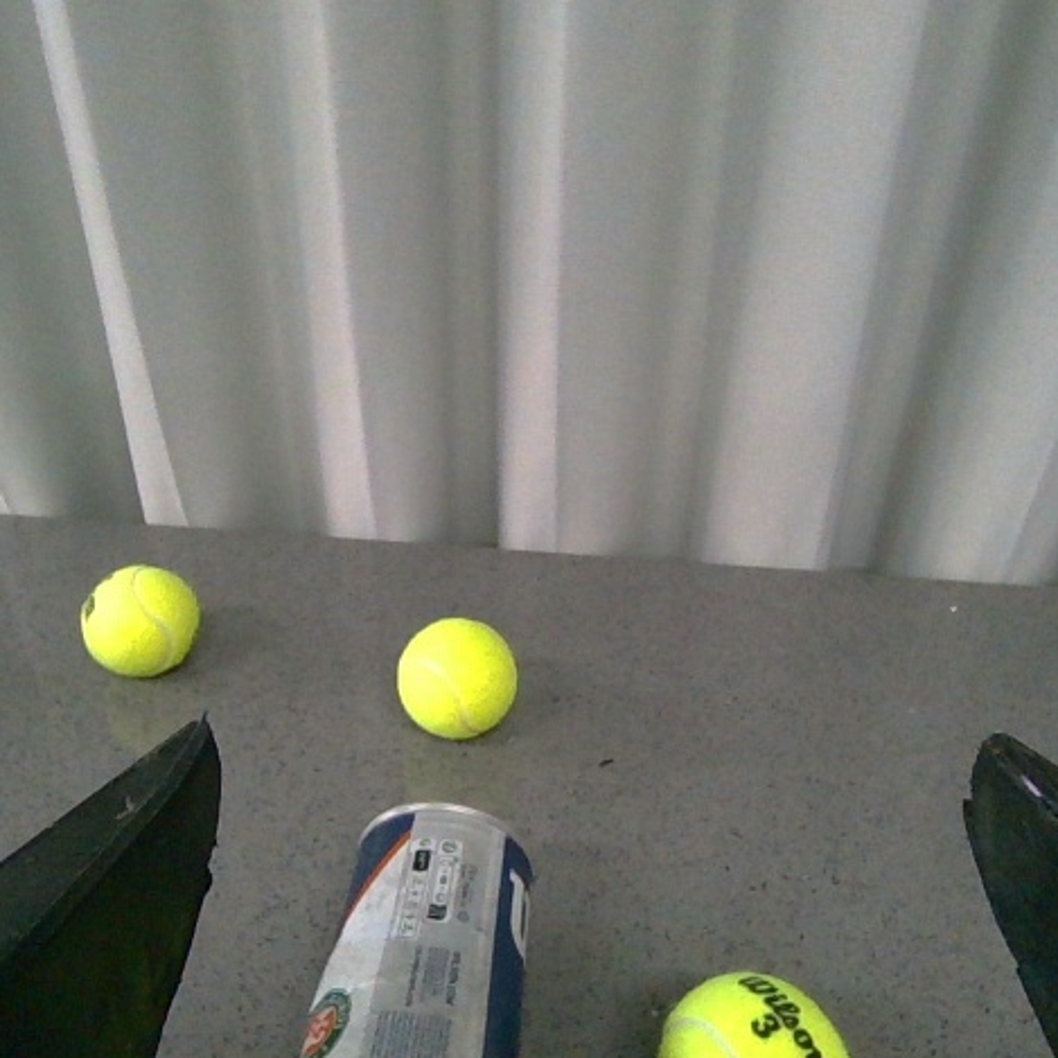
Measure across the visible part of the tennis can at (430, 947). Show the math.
True size ≈ 7.3 cm
Endpoints: (336, 939), (527, 956)
Size in pixels = √((527 − 336)² + (956 − 939)²) = 192 px
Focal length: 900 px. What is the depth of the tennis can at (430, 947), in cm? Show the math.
Distance from the camera = focal length × true size ÷ size in pixels = 900 × 7.3 ÷ 192 = 34.2 cm
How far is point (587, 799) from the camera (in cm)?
47.6
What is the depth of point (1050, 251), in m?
0.56
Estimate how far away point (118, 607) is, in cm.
53.5
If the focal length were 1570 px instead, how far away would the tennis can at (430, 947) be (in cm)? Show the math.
Distance from the camera = focal length × true size ÷ size in pixels = 1570 × 7.3 ÷ 192 = 59.7 cm
